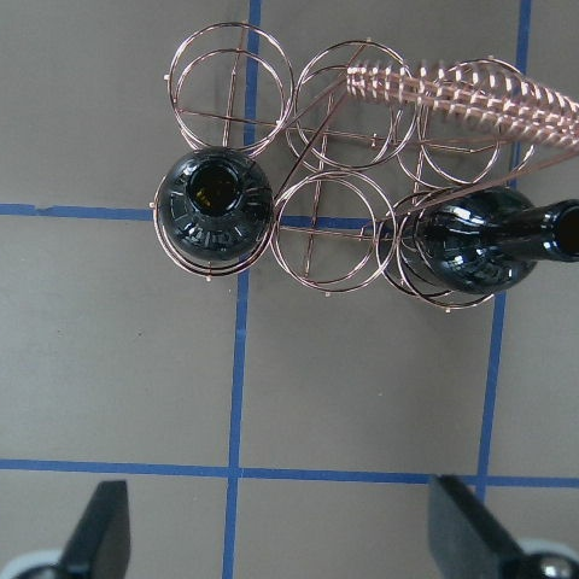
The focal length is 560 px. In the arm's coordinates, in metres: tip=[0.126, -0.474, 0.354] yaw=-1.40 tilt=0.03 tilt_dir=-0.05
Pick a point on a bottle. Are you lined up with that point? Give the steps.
Bottle: at (214, 198)
Going straight down, the gripper lands at: (246, 329)
Gap right in the picture ≈ -0.019 m
Gap up in the picture ≈ 0.095 m
Picture right, in the arm's axes = (cos(yaw), sin(yaw)) = (cos(-1.40), sin(-1.40)) = (0.170, -0.985)
Picture up, in the arm's axes = (-sin(yaw), cos(yaw)) = (0.985, 0.170)
Move = gap right · picture right + gap up · picture up = -0.019 · (0.170, -0.985) + 0.095 · (0.985, 0.170) = (0.090, 0.035) m
Goal = tip + move = (0.126, -0.474) + (0.090, 0.035) = (0.216, -0.439) m
Length of the move = √(0.090² + 0.035²) = 0.097 m
Lined up (within 0.02 m)? 0.097 ≥ 0.02, so no
